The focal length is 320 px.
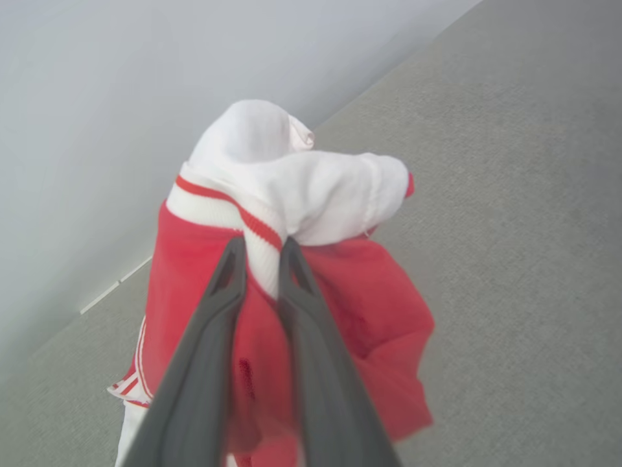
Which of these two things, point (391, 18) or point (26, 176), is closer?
point (26, 176)

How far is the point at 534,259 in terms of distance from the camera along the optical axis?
28.7 cm

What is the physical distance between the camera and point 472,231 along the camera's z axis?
30.4cm

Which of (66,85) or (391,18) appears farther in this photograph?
(391,18)

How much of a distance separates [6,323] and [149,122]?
405 mm

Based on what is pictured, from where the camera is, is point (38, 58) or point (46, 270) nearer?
point (38, 58)

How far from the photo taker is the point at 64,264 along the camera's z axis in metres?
0.453

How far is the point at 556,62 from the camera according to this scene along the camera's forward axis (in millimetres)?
412

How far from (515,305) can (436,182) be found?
132mm

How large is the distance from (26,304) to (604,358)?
702 mm

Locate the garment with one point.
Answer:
[315, 195]

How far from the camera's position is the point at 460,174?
13.24 inches

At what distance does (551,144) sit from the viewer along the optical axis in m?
0.345

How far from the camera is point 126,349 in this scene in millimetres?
286

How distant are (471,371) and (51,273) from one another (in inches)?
22.05

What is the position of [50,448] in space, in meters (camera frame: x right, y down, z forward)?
(-0.228, 0.191, 0.248)

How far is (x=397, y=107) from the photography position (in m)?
0.402

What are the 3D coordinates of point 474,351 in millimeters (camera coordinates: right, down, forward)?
(124, 90, 258)
